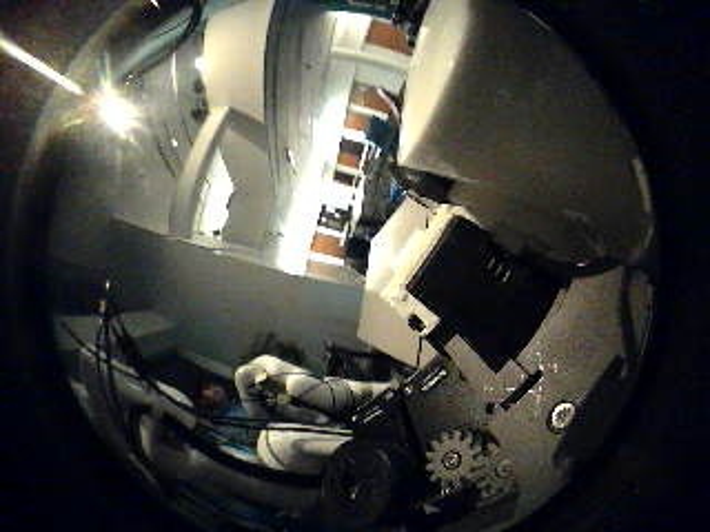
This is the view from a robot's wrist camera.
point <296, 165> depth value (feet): 13.8
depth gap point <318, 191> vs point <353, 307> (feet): 12.5
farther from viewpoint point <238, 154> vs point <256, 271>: point <238, 154>
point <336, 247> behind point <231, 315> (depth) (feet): 14.4
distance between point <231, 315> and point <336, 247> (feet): 15.8
